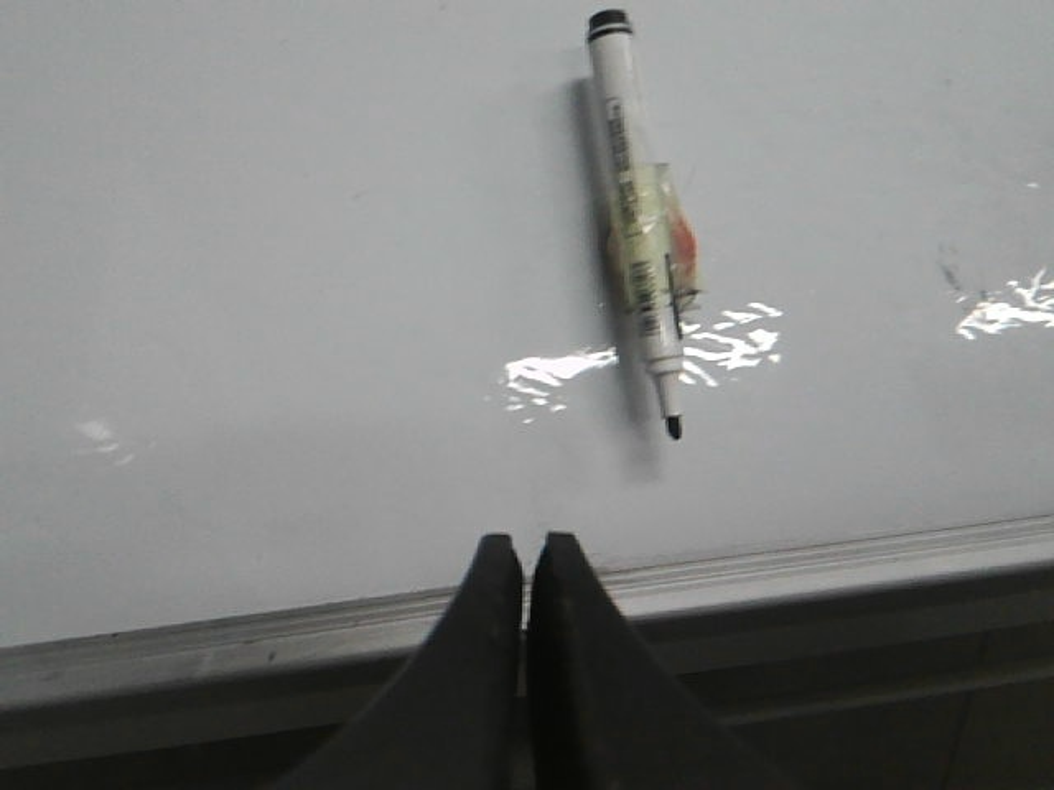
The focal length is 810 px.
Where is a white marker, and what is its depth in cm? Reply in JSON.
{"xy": [643, 234], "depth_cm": 25.3}
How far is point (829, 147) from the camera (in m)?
0.284
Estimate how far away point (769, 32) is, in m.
0.284
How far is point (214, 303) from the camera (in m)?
0.264
